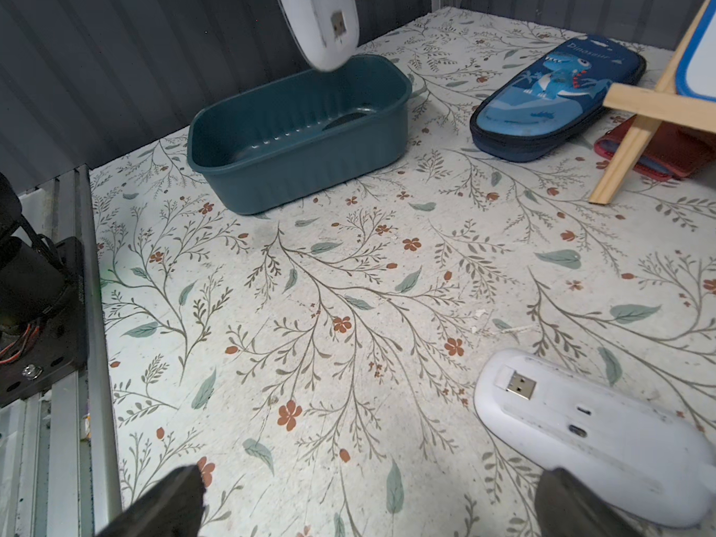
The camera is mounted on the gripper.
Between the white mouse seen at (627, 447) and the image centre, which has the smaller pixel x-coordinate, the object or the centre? The centre
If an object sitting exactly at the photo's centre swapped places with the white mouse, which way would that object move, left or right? Right
